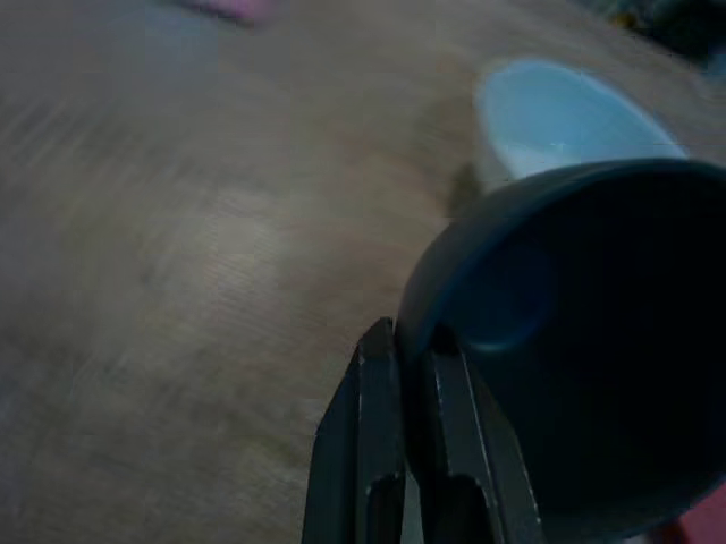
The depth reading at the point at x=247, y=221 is 0.22 meters.
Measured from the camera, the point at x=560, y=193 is 0.07 meters away.
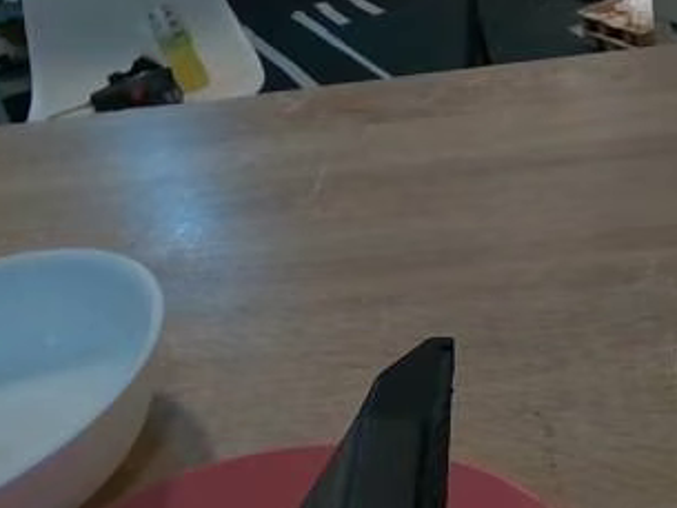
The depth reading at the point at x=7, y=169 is 0.65 meters.
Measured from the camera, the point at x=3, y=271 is 0.41 meters away.
